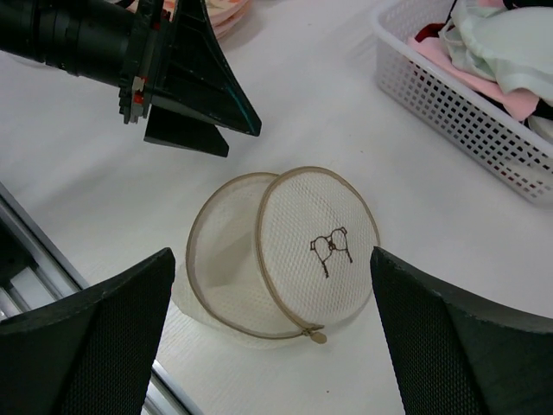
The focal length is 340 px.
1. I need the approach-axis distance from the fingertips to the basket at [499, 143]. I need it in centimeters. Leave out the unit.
22.7
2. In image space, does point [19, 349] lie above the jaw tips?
no
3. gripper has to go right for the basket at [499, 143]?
yes
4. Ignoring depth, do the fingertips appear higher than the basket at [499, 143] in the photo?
no
